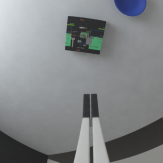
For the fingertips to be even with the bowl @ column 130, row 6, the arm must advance 25 centimetres.
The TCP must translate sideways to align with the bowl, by 12 centimetres to the right.
